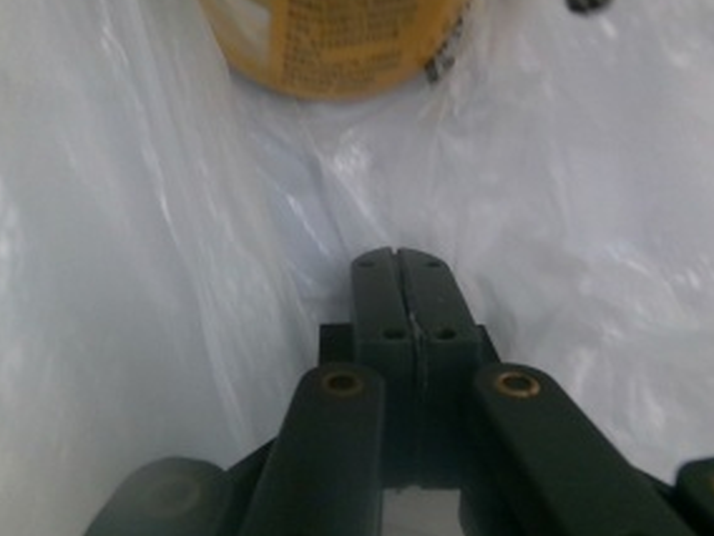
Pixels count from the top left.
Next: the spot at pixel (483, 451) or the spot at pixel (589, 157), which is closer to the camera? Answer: spot at pixel (483, 451)
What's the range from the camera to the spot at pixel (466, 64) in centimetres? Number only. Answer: 13
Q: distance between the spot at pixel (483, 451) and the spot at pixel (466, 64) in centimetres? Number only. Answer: 10
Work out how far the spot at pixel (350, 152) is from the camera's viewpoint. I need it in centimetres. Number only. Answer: 13
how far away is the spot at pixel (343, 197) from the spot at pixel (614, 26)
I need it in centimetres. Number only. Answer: 8
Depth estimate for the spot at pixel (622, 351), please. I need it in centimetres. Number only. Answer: 12
